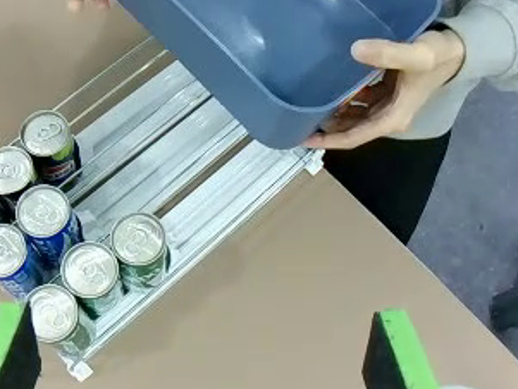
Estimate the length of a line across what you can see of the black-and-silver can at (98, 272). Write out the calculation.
True span ~ 5.0 cm
Edge pixels: (73, 293), (116, 258)
Span in the image = sqrt((116 - 73)**2 + (293 - 258)**2) = 55 px
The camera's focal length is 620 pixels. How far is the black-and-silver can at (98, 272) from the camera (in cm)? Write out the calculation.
Distance from the camera = focal length * true span / span in the image = 620 * 5.0 / 55 = 56.4 cm
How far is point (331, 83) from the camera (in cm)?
54.3
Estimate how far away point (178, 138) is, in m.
0.75
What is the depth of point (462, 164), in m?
1.75
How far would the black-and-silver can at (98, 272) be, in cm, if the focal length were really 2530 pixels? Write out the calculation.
Distance from the camera = focal length * true span / span in the image = 2530 * 5.0 / 55 = 230.0 cm
